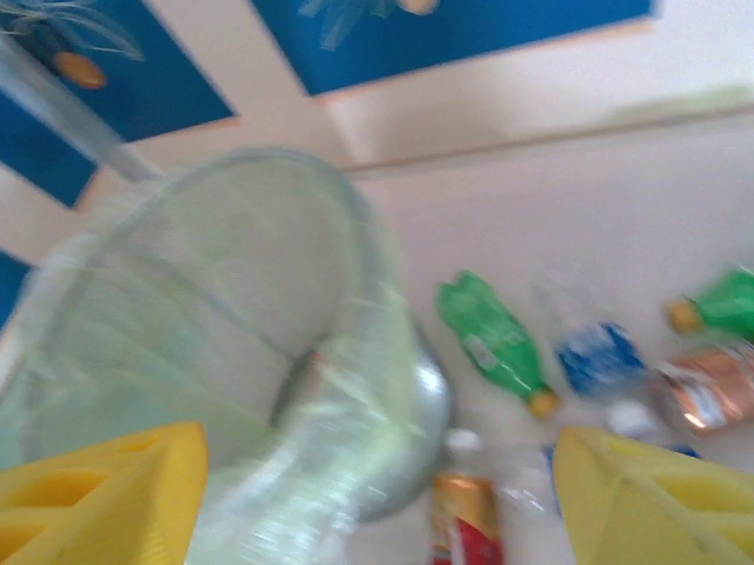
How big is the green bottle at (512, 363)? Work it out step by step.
Actual span ~ 15.3 cm
Opposite edges: (450, 284), (550, 412)
Apparent span = sqrt((550 - 450)**2 + (412 - 284)**2) = 162 px
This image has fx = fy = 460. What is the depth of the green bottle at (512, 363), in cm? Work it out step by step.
Distance from the camera = focal length * actual span / apparent span = 460 * 15.3 / 162 = 43.4 cm
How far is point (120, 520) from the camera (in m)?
0.065
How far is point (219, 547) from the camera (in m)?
0.202
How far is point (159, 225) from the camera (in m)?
0.375
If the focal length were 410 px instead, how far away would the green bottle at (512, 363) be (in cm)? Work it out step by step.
Distance from the camera = focal length * actual span / apparent span = 410 * 15.3 / 162 = 38.7 cm
